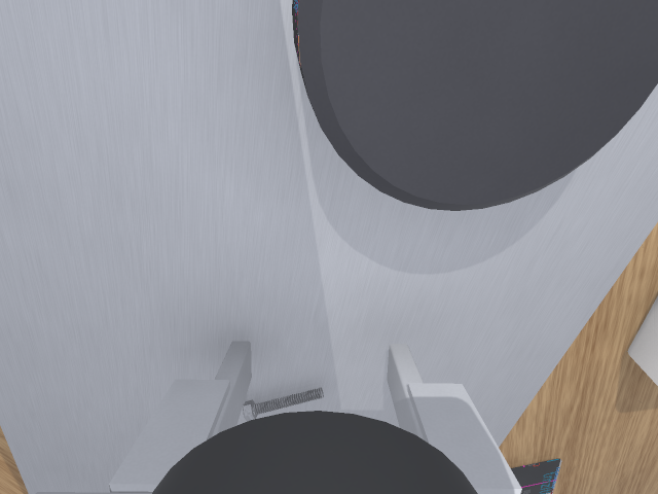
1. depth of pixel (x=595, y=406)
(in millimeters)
approx. 233 mm
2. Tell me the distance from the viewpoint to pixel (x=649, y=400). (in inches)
approx. 9.3 in
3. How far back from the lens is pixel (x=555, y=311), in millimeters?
approx. 182 mm
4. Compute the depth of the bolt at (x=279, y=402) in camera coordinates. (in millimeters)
approx. 188 mm
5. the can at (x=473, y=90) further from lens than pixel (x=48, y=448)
no
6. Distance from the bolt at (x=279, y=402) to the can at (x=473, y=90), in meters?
approx. 0.154 m
